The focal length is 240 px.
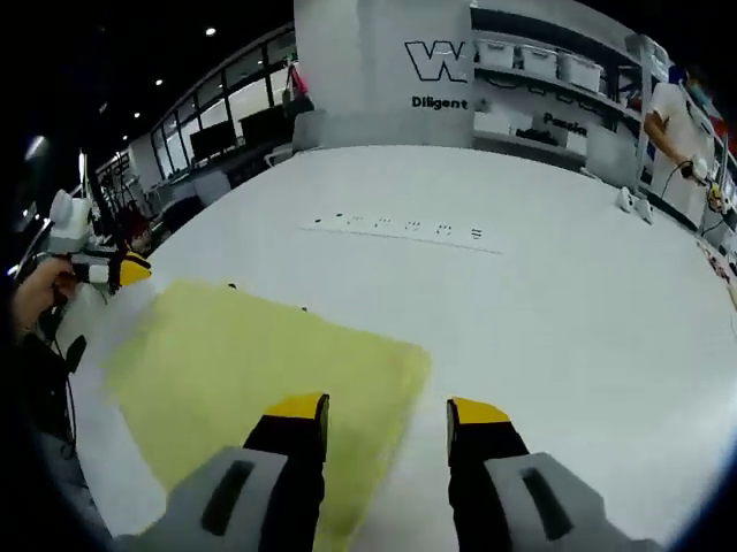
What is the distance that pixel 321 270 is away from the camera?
26.2 cm

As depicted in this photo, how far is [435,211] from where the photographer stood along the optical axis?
0.343 metres

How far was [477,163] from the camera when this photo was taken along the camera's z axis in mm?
546

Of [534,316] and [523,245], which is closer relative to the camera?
[534,316]

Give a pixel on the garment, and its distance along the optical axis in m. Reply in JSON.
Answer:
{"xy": [248, 363], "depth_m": 0.174}

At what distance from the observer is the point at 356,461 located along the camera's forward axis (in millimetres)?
117

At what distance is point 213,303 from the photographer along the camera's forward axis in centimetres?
23.7

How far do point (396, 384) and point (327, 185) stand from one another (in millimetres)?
450

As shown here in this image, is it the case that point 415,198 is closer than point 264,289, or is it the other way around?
point 264,289

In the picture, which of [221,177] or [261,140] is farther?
[261,140]

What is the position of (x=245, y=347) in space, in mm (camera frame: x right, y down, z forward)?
(-122, 53, 187)

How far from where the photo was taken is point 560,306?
19.1cm

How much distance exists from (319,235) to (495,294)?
0.236m

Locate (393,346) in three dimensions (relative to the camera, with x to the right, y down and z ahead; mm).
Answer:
(8, 43, 176)

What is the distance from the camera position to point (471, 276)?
9.19 inches

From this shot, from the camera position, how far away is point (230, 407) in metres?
0.146

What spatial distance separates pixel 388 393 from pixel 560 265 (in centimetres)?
24.5

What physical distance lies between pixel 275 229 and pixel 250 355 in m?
0.239
